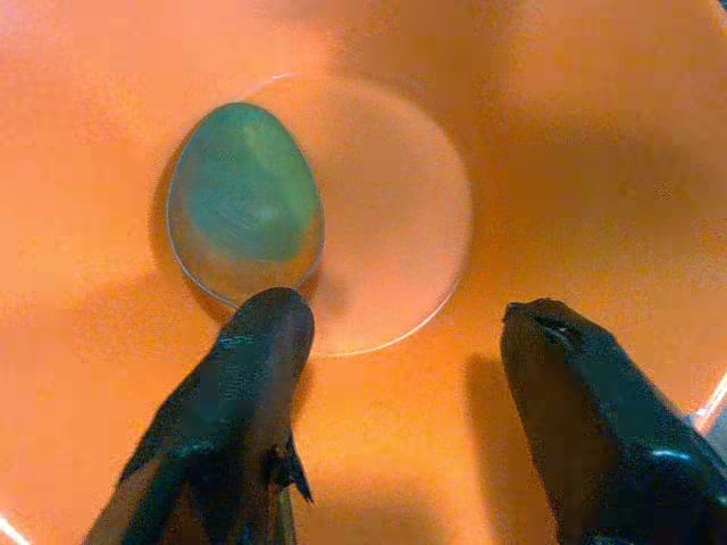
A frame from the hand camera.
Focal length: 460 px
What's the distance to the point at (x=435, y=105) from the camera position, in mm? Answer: 153 millimetres.
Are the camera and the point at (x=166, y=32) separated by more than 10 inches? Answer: Nope.
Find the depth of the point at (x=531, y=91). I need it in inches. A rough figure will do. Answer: 5 inches.
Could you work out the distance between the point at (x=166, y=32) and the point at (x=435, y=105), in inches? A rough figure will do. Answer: 3 inches.
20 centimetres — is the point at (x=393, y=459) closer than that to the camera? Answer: Yep.
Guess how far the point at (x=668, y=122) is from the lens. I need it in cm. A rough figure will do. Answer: 12 centimetres.
